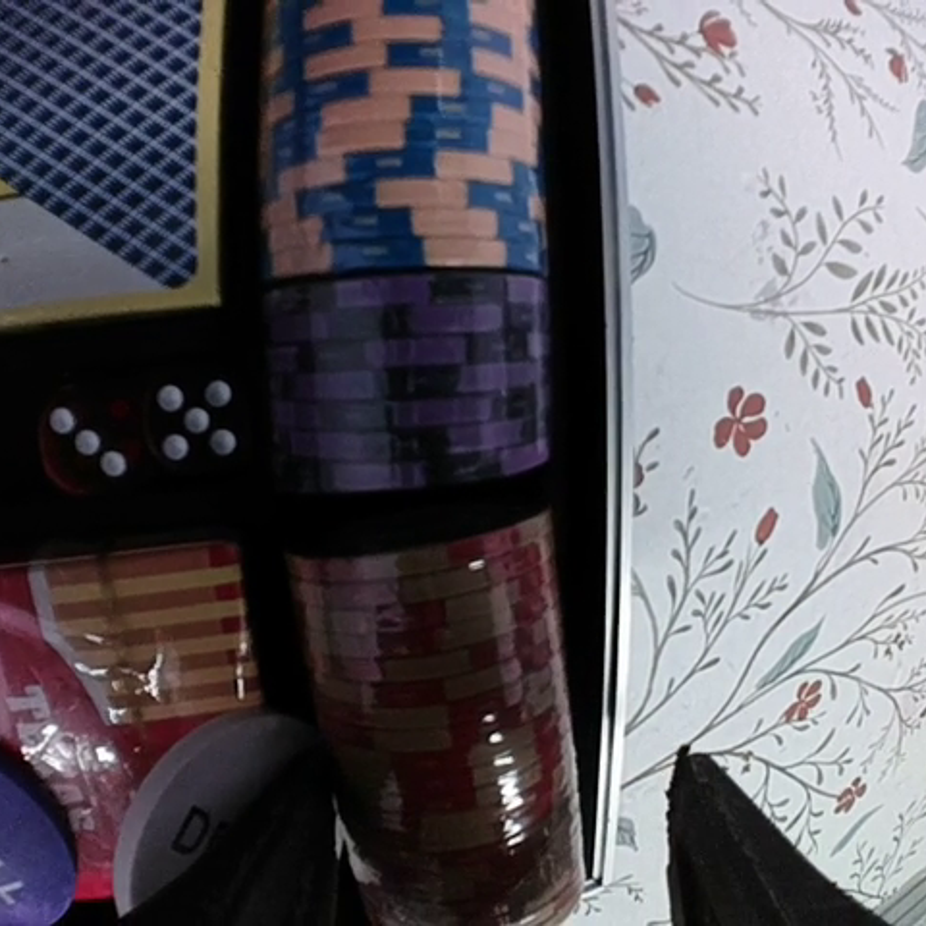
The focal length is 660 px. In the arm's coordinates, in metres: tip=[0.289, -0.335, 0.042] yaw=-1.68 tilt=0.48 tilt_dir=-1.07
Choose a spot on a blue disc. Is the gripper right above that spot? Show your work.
Blue disc: at (16, 872)
Spot straight below the gripper: (503, 786)
Gap right in the image ~ -0.084 m
Gap up in the image ~ -0.014 m
Image right, in the arm's axes = (cos(yaw), sin(yaw)) = (cos(-1.68), sin(-1.68)) = (-0.109, -0.994)
Image up, in the arm's axes = (-sin(yaw), cos(yaw)) = (0.994, -0.109)
Move = gap right * image right + gap up * image up = -0.084 * (-0.109, -0.994) + (-0.014) * (0.994, -0.109) = (-0.005, 0.085) m
New position = tip + move = (0.289, -0.335) + (-0.005, 0.085) = (0.284, -0.250) m
Distance to move = sqrt((-0.005)**2 + 0.085**2) = 0.085 m
Lined up (within 0.02 m)? 0.085 >= 0.02, so no
